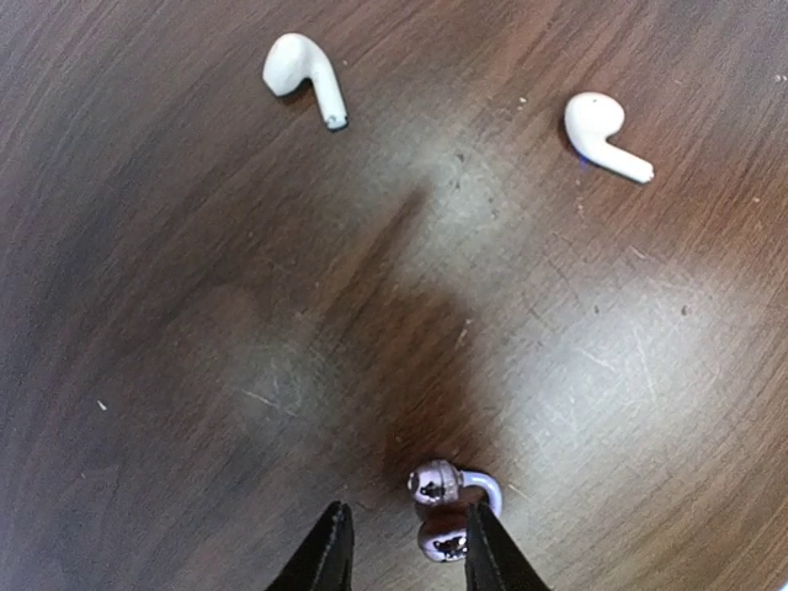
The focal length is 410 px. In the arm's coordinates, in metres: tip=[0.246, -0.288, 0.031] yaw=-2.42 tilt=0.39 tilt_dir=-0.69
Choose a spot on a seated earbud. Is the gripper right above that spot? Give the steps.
Seated earbud: at (436, 483)
Going straight down, the gripper lands at: (413, 488)
Gap right in the image ≈ 0.007 m
Gap up in the image ≈ 0.003 m
Image right, in the arm's axes = (cos(yaw), sin(yaw)) = (cos(-2.42), sin(-2.42)) = (-0.751, -0.661)
Image up, in the arm's axes = (-sin(yaw), cos(yaw)) = (0.661, -0.751)
Move = gap right * image right + gap up * image up = 0.007 * (-0.751, -0.661) + 0.003 * (0.661, -0.751) = (-0.003, -0.007) m
New position = tip + move = (0.246, -0.288) + (-0.003, -0.007) = (0.243, -0.295) m
Length of the move = sqrt((-0.003)^2 + (-0.007)^2) = 0.008 m
Lined up (within 0.02 m)? 0.008 < 0.02, so yes
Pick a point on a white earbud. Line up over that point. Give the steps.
White earbud: at (297, 58)
Going straight down, the gripper lands at: (413, 488)
Gap right in the image ≈ -0.031 m
Gap up in the image ≈ 0.122 m
Image right, in the arm's axes = (cos(yaw), sin(yaw)) = (cos(-2.42), sin(-2.42)) = (-0.751, -0.661)
Image up, in the arm's axes = (-sin(yaw), cos(yaw)) = (0.661, -0.751)
Move = gap right * image right + gap up * image up = -0.031 * (-0.751, -0.661) + 0.122 * (0.661, -0.751) = (0.104, -0.071) m
New position = tip + move = (0.246, -0.288) + (0.104, -0.071) = (0.350, -0.359) m
Length of the move = sqrt(0.104^2 + (-0.071)^2) = 0.126 m
Lined up before the move (within 0.02 m)? 0.126 >= 0.02, so no
